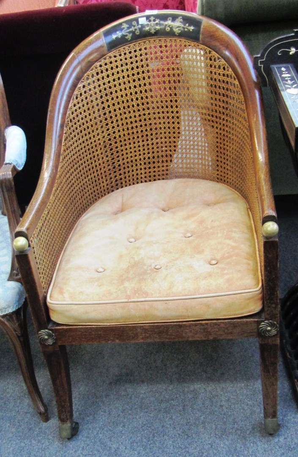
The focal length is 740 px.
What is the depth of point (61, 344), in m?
1.646
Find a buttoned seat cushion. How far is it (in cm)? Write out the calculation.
Location: (160, 257)
Endpoints: (52, 279), (255, 239)
Size in the image = sqrt((255 - 52)^2 + (279 - 239)^2) = 207 px
True size ≈ 46.4 cm
Depth = focal length * true size / size in the image = 740 * 46.4 / 207 = 165.9 cm
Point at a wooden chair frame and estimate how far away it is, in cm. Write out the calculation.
Location: (156, 331)
Endpoints: (69, 436), (162, 14)
Size in the image = sqrt((162 - 69)^2 + (436 - 14)^2) = 432 px
True size ≈ 95.2 cm
Depth = focal length * true size / size in the image = 740 * 95.2 / 432 = 163.1 cm
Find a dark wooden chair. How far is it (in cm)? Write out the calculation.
Location: (155, 199)
Endpoints: (69, 436), (168, 11)
Size in the image = sqrt((168 - 69)^2 + (436 - 11)^2) = 436 px
True size ≈ 104.2 cm
Depth = focal length * true size / size in the image = 740 * 104.2 / 436 = 176.9 cm
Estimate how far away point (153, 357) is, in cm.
197.8
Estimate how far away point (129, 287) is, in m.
1.606
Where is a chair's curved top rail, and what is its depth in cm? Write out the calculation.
Location: (130, 35)
Endpoints: (48, 121), (251, 59)
Size in the image = sqrt((251 - 48)^2 + (121 - 59)^2) = 212 px
True size ≈ 50.8 cm
Depth = focal length * true size / size in the image = 740 * 50.8 / 212 = 177.3 cm
